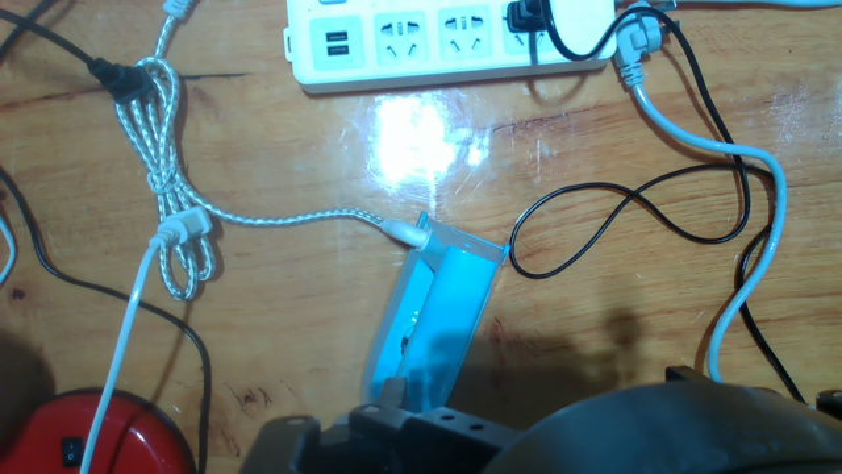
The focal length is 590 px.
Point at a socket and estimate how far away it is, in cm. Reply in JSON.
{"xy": [399, 26], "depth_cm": 39.0}
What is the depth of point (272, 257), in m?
0.428
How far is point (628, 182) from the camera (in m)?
0.424
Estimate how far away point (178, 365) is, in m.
0.429
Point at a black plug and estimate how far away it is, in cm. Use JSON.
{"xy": [126, 80], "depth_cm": 38.7}
